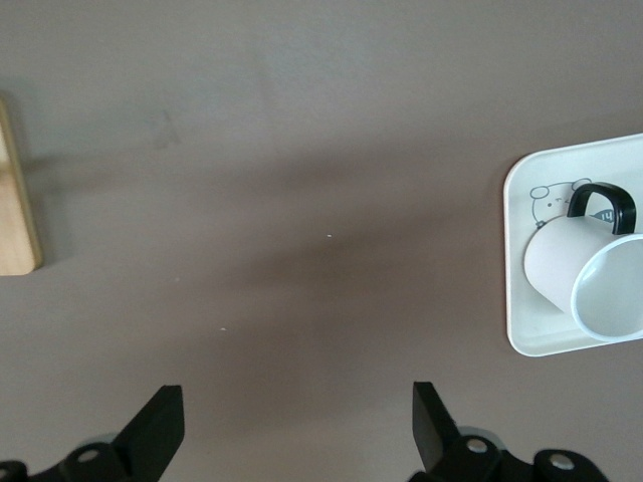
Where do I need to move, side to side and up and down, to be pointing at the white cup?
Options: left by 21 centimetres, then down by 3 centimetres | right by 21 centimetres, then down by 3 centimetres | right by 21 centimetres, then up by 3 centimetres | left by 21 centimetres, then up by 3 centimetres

right by 21 centimetres, then up by 3 centimetres

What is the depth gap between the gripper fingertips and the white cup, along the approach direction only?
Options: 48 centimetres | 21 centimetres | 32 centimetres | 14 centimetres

14 centimetres

